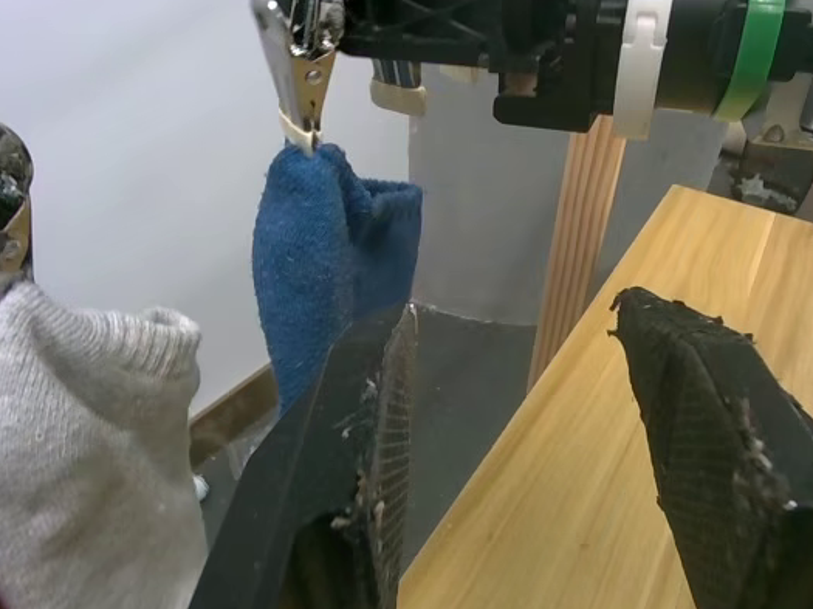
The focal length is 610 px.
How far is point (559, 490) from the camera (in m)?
0.304
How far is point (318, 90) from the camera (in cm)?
16.1
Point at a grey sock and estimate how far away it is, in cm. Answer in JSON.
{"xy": [93, 533], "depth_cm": 15.8}
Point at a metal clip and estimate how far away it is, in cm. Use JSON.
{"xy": [299, 76], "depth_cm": 15.6}
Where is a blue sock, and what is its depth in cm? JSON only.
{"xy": [338, 233], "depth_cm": 18.1}
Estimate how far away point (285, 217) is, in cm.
17.7
